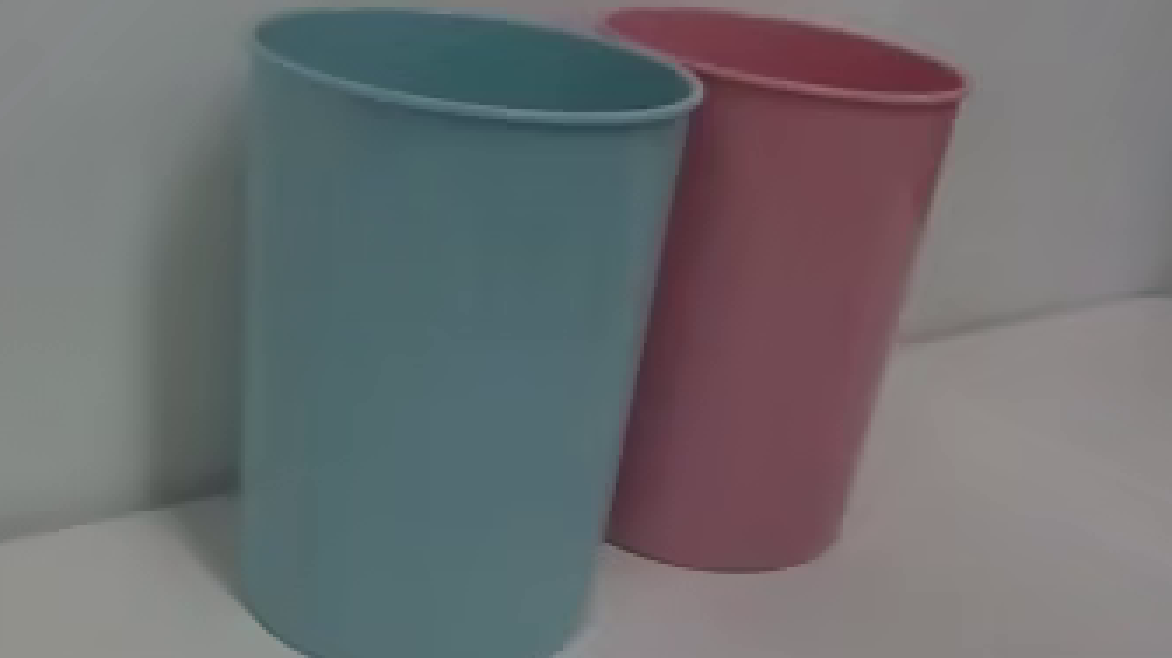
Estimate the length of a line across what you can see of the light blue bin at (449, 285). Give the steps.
Physical span: about 13.9 cm
Opposite edges: (248, 337), (639, 355)
Span in the image = sqrt((639 - 248)^2 + (355 - 337)^2) = 391 px
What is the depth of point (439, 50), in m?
0.565
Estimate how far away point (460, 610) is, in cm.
49.7
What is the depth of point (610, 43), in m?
0.550
